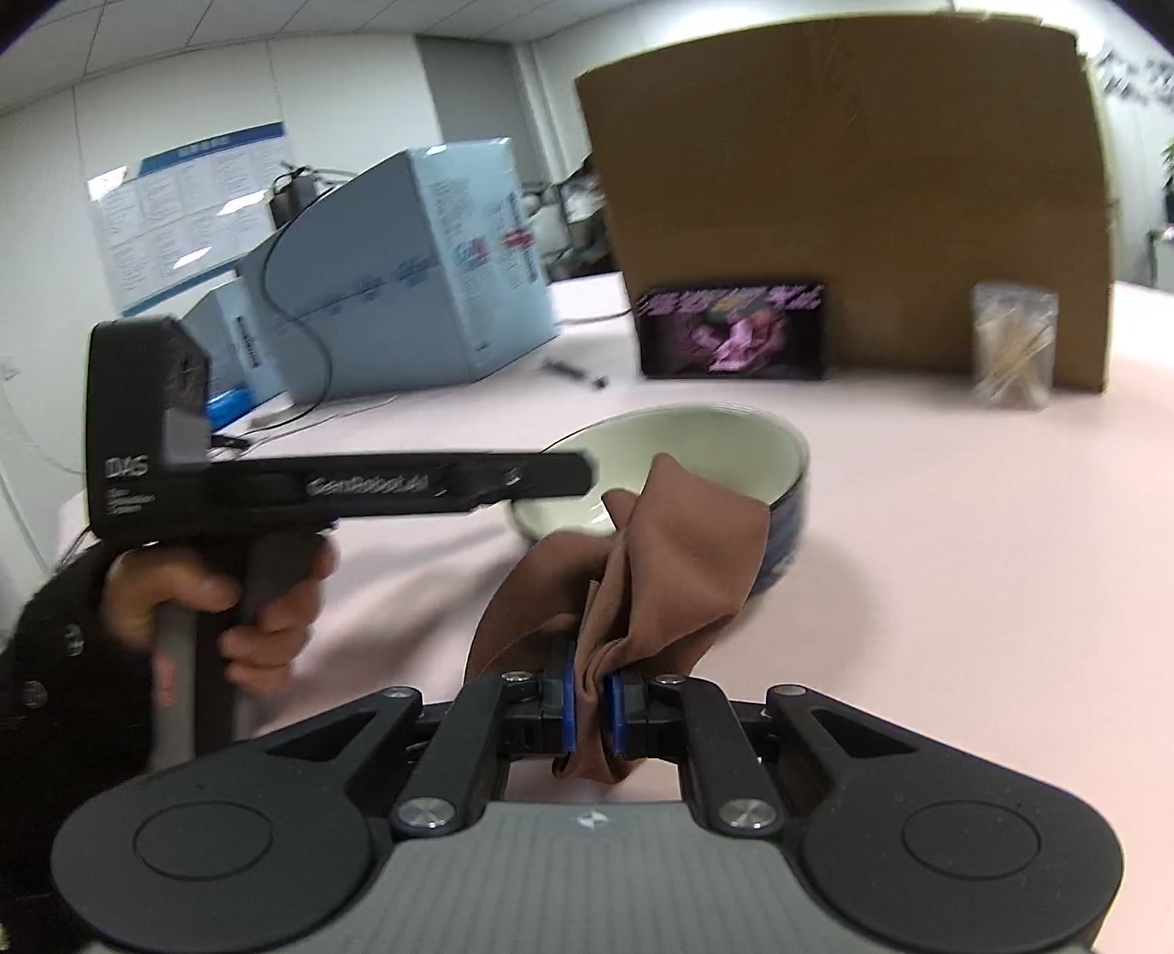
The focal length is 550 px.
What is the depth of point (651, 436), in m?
0.253
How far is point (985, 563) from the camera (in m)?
0.185
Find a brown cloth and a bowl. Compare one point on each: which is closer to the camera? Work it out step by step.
Brown cloth: at (650, 594), depth ~ 11.9 cm
Bowl: at (739, 448), depth ~ 23.3 cm
Compare the depths: 11.9 < 23.3
Answer: brown cloth
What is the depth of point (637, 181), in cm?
38.7
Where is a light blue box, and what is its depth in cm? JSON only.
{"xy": [413, 269], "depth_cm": 53.5}
